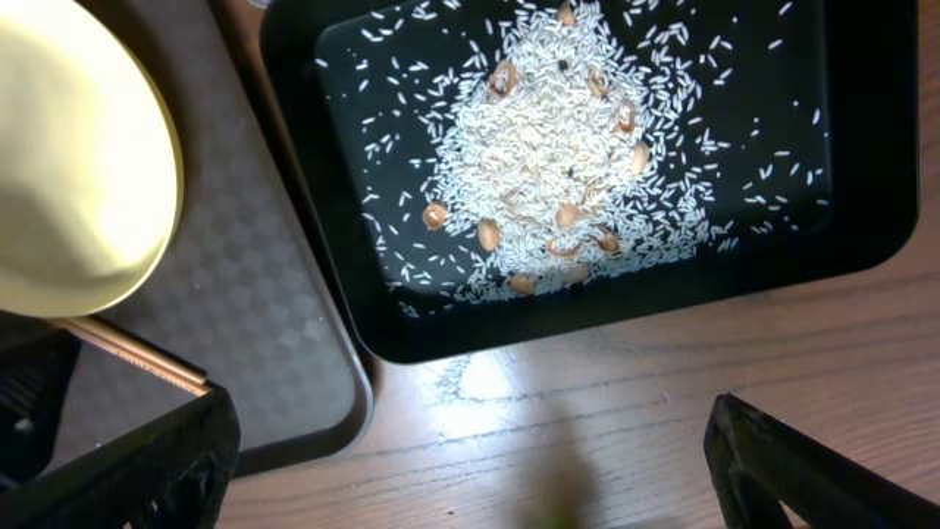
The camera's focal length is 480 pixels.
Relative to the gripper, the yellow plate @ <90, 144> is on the left.
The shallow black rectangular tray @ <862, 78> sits 253 millimeters from the gripper's fingertips.
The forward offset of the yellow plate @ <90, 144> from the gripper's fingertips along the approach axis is 198 millimeters.
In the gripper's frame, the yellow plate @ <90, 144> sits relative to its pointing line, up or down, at 21 millimeters up.
